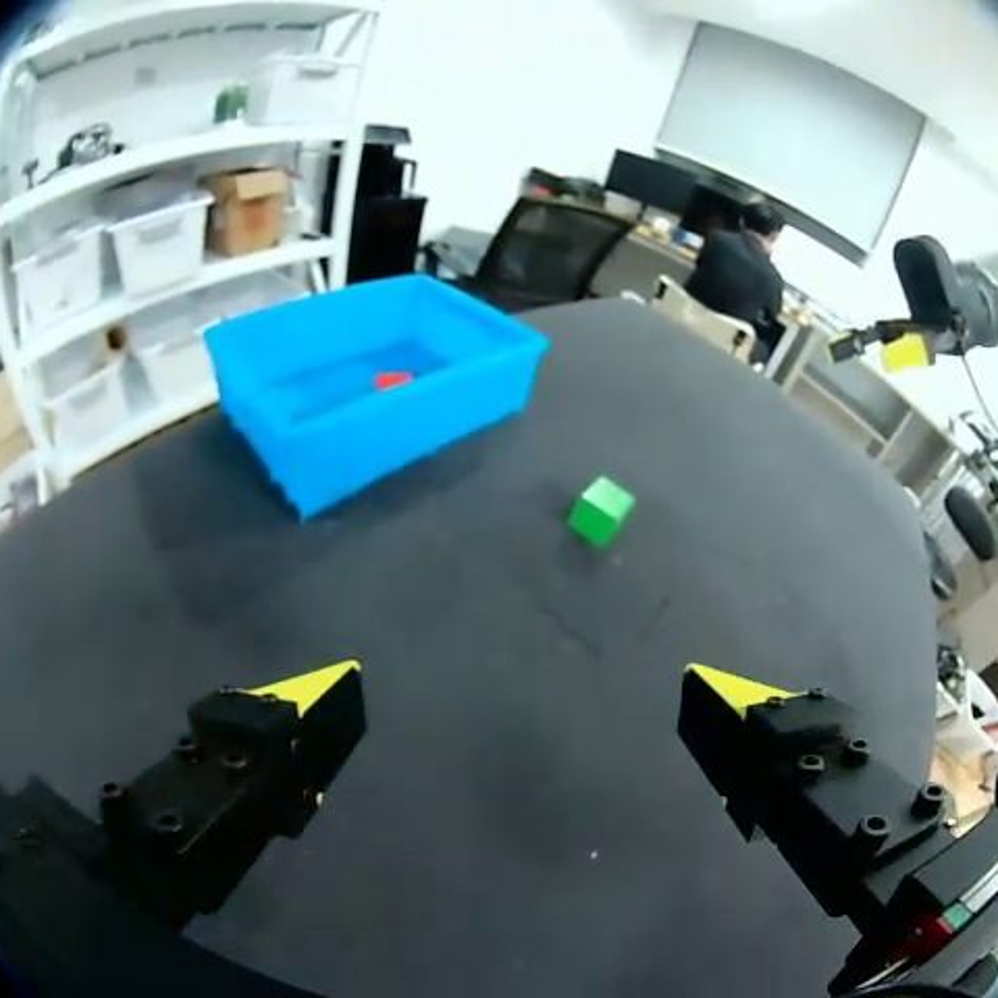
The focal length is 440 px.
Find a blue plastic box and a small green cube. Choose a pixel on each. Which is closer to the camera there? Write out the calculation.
Blue plastic box: pixel (298, 364), depth ≈ 33.4 cm
Small green cube: pixel (601, 508), depth ≈ 28.2 cm
Compare the depths: 28.2 < 33.4
Closer: small green cube
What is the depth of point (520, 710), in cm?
20.5
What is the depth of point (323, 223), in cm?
134.0
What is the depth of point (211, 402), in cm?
114.7
